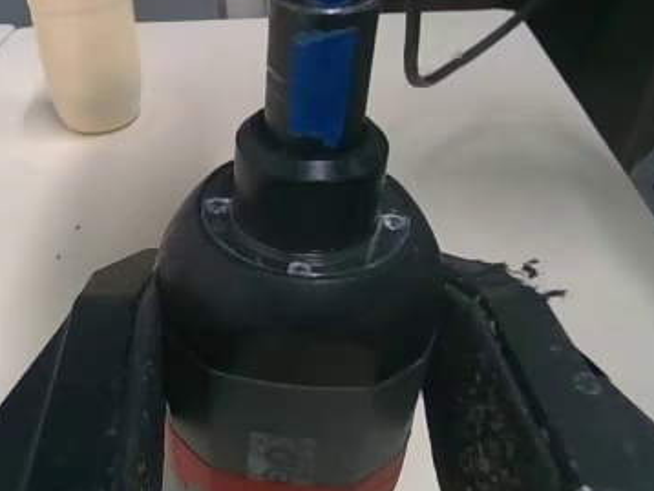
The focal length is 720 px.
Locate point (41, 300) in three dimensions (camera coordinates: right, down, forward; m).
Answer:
(-0.124, 0.024, 0.302)

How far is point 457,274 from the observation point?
87mm

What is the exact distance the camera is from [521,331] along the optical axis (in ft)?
0.249

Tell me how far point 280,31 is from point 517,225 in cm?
29.6

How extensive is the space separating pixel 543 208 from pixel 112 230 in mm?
208

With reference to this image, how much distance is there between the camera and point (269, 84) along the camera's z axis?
7.1 cm

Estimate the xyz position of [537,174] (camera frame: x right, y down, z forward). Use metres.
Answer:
(0.107, -0.037, 0.386)

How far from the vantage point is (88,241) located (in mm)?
336

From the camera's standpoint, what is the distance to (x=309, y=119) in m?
0.070

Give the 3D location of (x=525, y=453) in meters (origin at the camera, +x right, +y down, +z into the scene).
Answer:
(0.017, 0.019, 0.068)

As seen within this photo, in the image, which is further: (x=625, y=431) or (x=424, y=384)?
(x=424, y=384)

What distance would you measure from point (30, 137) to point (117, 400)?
40.1 centimetres

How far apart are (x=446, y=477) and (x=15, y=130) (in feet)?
1.354

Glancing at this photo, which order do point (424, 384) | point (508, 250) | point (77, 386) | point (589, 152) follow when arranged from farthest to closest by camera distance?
point (589, 152) > point (508, 250) > point (424, 384) > point (77, 386)

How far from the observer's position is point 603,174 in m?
0.386

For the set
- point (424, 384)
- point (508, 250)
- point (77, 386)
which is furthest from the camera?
point (508, 250)

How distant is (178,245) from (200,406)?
1.9cm

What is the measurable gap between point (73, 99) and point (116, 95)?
25mm

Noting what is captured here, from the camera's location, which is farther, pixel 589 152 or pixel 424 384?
pixel 589 152

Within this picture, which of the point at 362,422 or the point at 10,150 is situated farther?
the point at 10,150

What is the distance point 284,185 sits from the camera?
7.1 cm

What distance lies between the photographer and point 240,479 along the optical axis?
0.086 metres

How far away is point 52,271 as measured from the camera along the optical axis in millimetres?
318
